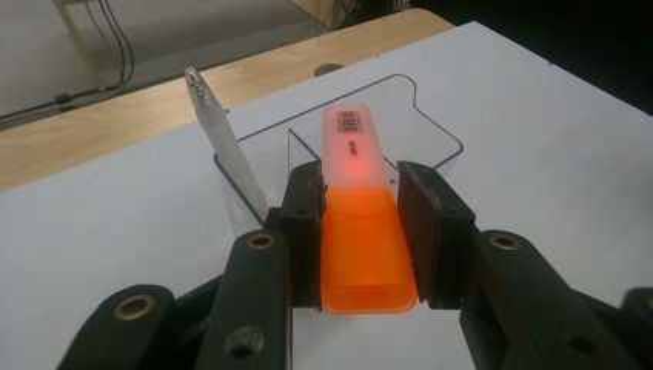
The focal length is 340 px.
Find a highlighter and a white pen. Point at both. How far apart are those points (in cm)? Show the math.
Highlighter: pixel (358, 224), depth ≈ 9.6 cm
White pen: pixel (225, 151), depth ≈ 14.8 cm
Difference across the image ≈ 6.0 cm
Depth difference = 14.8 - 9.6 = 5.2 cm
Total distance = sqrt(difference across the image^2 + depth difference^2) = sqrt(6.0^2 + 5.2^2) = 7.9 cm
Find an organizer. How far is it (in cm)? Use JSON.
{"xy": [436, 128], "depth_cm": 20.4}
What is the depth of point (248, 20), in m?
1.824
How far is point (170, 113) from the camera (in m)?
0.346
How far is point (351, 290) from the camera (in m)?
0.083
